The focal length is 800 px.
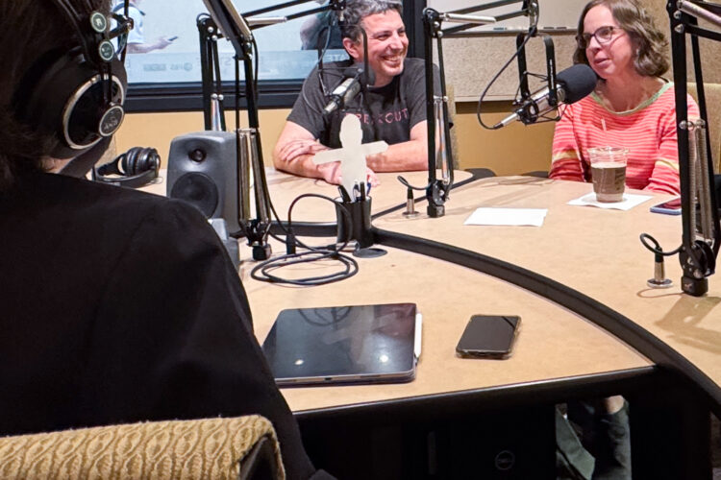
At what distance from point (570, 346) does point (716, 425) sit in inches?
49.9

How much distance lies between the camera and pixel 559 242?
1.58 meters

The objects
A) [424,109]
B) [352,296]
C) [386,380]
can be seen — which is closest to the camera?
[386,380]

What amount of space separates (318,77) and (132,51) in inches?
45.3

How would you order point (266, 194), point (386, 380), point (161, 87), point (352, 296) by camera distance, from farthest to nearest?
point (161, 87) > point (266, 194) > point (352, 296) > point (386, 380)

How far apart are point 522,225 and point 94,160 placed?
1.07 meters

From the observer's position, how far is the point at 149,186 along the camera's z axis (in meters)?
2.40

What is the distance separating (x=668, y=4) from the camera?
3.84 feet

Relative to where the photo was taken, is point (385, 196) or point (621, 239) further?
point (385, 196)

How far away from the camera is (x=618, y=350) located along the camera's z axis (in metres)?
1.08

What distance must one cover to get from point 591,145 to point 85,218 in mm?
1969

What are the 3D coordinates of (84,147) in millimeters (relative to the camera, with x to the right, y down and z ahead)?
(-285, -96, 826)

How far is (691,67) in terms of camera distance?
288 cm

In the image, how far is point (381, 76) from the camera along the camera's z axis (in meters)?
2.72

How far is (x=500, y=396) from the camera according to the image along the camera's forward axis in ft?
3.20

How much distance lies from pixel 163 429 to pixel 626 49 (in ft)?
7.31

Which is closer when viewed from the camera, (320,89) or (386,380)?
(386,380)

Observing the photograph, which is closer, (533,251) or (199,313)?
(199,313)

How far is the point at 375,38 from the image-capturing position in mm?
2658

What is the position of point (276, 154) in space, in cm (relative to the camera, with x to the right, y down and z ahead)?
(-28, -29, 266)

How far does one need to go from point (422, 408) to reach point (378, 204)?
1.15 meters

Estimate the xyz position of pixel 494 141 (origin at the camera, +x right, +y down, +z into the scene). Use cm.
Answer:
(62, -46, 371)

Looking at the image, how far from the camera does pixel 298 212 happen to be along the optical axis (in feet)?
6.58
